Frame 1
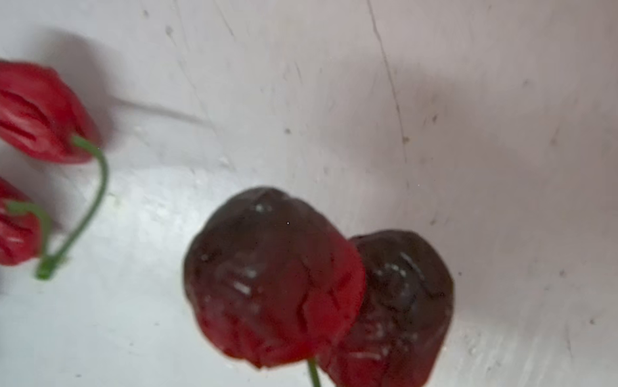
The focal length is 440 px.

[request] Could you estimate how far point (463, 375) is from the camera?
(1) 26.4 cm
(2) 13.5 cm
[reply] 2
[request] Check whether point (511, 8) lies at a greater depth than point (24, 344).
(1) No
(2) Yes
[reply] 1
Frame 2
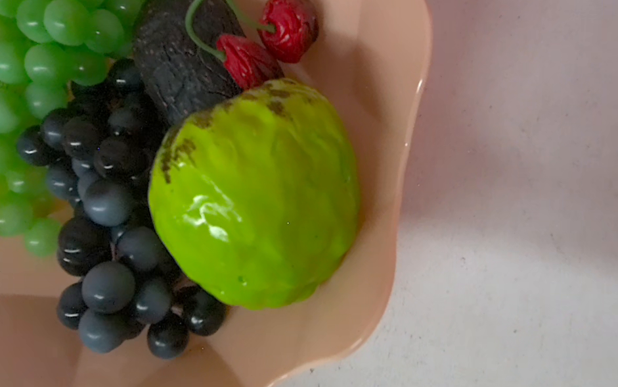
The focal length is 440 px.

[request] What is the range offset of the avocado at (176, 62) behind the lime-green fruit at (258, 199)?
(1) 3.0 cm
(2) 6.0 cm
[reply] 2
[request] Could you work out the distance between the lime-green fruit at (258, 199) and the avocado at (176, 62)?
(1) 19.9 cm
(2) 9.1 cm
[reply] 2
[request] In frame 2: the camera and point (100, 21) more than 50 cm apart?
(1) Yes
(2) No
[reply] 2
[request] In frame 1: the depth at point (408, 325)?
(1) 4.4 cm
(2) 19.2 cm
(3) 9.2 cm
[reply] 3
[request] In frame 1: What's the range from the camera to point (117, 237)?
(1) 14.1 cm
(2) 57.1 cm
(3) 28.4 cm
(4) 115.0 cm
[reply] 1
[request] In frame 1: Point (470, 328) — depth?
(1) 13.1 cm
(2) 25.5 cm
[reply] 1
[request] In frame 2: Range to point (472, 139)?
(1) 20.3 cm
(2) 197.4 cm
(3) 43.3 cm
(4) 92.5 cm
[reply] 1
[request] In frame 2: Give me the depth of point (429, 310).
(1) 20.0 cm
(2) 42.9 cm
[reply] 1
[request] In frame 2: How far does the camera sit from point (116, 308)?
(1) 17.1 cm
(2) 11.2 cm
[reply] 1
